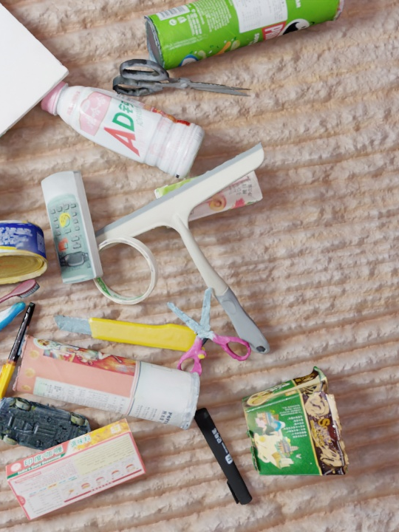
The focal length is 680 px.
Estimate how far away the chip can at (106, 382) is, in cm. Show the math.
Edge pixels: (20, 364), (198, 401)
True size parallel to the image plane: about 21.9 cm
Apparent size = sqrt((198 - 20)^2 + (401 - 364)^2) = 182 px
Depth = focal length * true size / apparent size = 680 * 21.9 / 182 = 81.8 cm
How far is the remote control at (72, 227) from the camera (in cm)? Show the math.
Edge pixels: (59, 171), (84, 281)
True size parallel to the image plane: about 13.6 cm
Apparent size = sqrt((84 - 59)^2 + (281 - 171)^2) = 113 px
Depth = focal length * true size / apparent size = 680 * 13.6 / 113 = 81.8 cm
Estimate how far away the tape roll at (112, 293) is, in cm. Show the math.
Edge pixels: (129, 237), (128, 305)
True size parallel to the image plane: about 8.3 cm
Apparent size = sqrt((129 - 128)^2 + (305 - 237)^2) = 68 px
Depth = focal length * true size / apparent size = 680 * 8.3 / 68 = 83.0 cm
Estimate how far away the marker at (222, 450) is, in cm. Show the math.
Edge pixels: (198, 409), (246, 504)
True size parallel to the image plane: about 13.4 cm
Apparent size = sqrt((246 - 198)^2 + (504 - 409)^2) = 106 px
Depth = focal length * true size / apparent size = 680 * 13.4 / 106 = 86.0 cm
